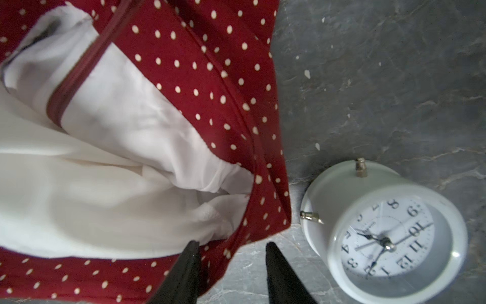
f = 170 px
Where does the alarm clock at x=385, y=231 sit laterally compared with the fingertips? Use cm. 10.1 cm to the right.
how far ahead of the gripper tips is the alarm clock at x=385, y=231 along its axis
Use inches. 0.7 in.
